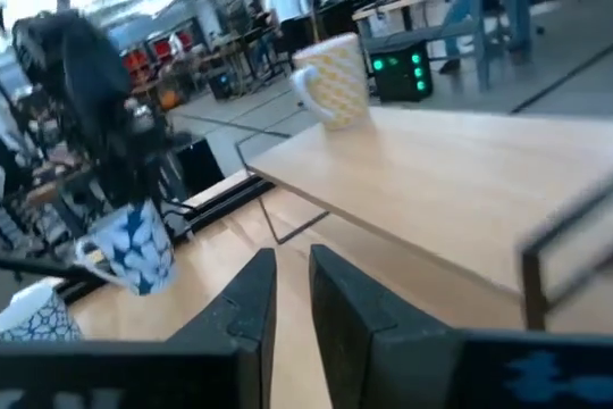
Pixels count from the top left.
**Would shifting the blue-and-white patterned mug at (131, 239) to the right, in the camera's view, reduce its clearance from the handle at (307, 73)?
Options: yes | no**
yes

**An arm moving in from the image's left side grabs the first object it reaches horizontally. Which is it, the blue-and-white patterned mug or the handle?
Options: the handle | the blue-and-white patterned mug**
the blue-and-white patterned mug

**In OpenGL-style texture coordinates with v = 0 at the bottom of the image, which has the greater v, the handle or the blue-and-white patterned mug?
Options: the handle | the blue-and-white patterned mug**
the handle

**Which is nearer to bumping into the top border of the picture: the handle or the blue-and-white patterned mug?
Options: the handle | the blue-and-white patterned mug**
the handle

